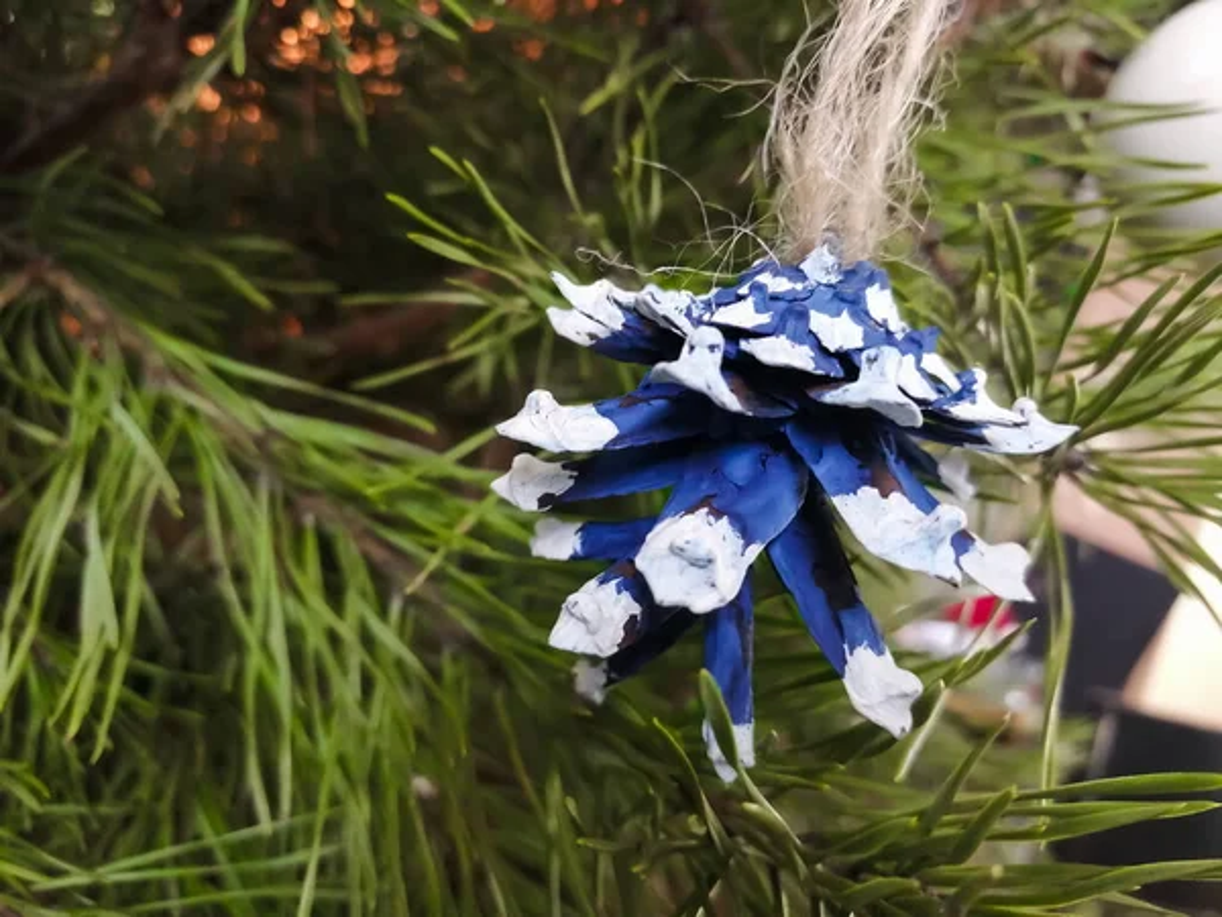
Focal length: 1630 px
> Can you tell me whether pixel column 715, row 504 or pixel column 497, row 657 is closer to the camera? Return JSON.
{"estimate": "pixel column 715, row 504"}
> Let me know the depth of pixel column 347, row 481. (Unit: inches) Return JSON.
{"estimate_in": 7.9}
> Judging from the image, how far is the painted pine cone ornament at column 762, row 471 from the white painted cone tip at column 903, row 530 in inches? Return JSON.
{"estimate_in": 0.6}
> the camera and the white painted cone tip at column 903, row 530 more than 8in apart? Return JSON.
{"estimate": false}
> I want to know how far the painted pine cone ornament at column 762, row 471 is from the camera. (Unit: inches) Return JSON.
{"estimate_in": 6.0}
